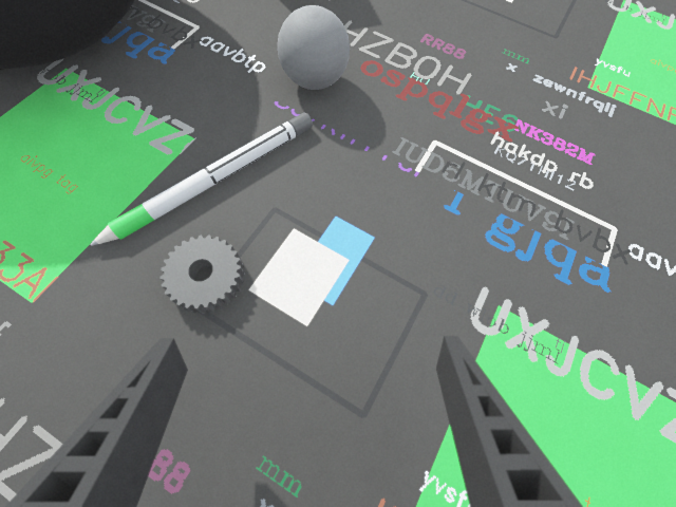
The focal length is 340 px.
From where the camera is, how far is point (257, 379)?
5.56 inches

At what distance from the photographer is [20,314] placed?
14.7 cm

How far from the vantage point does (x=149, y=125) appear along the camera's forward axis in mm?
189

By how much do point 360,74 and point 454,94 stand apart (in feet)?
0.193

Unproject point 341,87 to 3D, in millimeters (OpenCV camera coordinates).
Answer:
(2, -101, 207)

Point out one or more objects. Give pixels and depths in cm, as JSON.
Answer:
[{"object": "pen", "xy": [203, 180], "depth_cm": 16.8}, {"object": "ball", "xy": [313, 48], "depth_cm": 17.3}, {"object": "gear", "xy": [189, 267], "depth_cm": 14.9}]

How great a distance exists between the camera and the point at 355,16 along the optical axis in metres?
0.234

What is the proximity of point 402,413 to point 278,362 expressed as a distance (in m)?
0.055

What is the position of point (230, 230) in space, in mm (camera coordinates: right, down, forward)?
(-52, -11, 167)

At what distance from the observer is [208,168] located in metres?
0.169

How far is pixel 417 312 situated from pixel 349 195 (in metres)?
0.068

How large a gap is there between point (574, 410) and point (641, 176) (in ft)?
0.457

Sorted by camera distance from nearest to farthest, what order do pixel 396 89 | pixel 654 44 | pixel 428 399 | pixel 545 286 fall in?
pixel 428 399
pixel 545 286
pixel 396 89
pixel 654 44

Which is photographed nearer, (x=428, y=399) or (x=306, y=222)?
(x=428, y=399)

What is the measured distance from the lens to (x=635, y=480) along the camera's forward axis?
0.134 metres

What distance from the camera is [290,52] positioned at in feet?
0.578

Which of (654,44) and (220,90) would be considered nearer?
(220,90)

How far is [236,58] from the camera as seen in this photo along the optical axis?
0.696 feet
